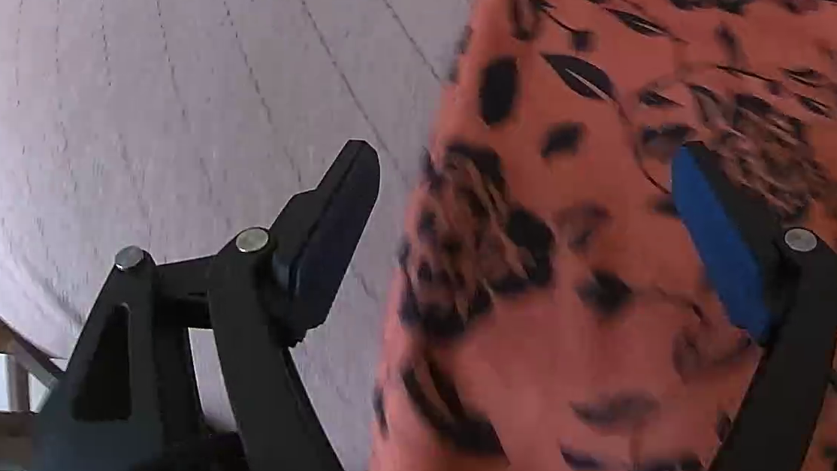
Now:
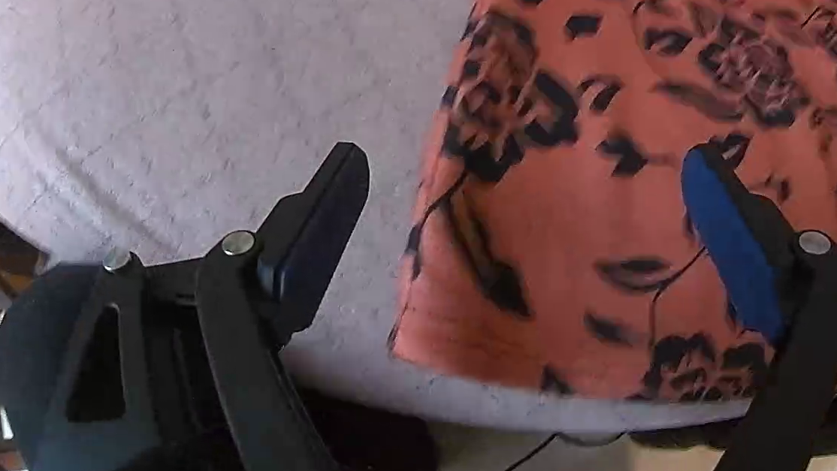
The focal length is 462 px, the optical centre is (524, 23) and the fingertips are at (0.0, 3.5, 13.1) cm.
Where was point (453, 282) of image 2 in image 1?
[422, 439]
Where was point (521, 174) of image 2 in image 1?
[490, 329]
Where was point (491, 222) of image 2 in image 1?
[459, 380]
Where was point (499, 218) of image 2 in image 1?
[467, 376]
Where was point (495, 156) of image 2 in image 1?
[460, 318]
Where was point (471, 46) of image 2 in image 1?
[428, 191]
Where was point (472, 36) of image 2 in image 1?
[430, 176]
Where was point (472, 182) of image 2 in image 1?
[435, 345]
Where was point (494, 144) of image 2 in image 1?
[458, 307]
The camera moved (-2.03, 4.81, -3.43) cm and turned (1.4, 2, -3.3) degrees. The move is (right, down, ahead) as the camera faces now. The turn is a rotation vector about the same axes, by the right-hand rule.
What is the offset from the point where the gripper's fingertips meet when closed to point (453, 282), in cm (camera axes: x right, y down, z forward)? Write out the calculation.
Same point in image 1: (422, 439)
Lens distortion: too large to triangulate
Depth ≈ 12.6 cm
Right of the camera ≈ -2.2 cm
Down from the camera ≈ 8.0 cm
Offset = (right, down, depth) − fingertips = (-2.2, 8.0, 12.6) − (0.0, 3.5, 13.1) = (-2.2, 4.5, -0.5) cm
Would the fingertips close on that exact spot? no
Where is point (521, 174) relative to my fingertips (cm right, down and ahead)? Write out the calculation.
Same point in image 1: (490, 329)
Lens distortion: too large to triangulate
Depth ≈ 15.8 cm
Right of the camera ≈ -0.1 cm
Down from the camera ≈ 5.4 cm
Offset = (right, down, depth) − fingertips = (-0.1, 5.4, 15.8) − (0.0, 3.5, 13.1) = (-0.1, 1.9, 2.7) cm
Would the fingertips close on that exact spot? no
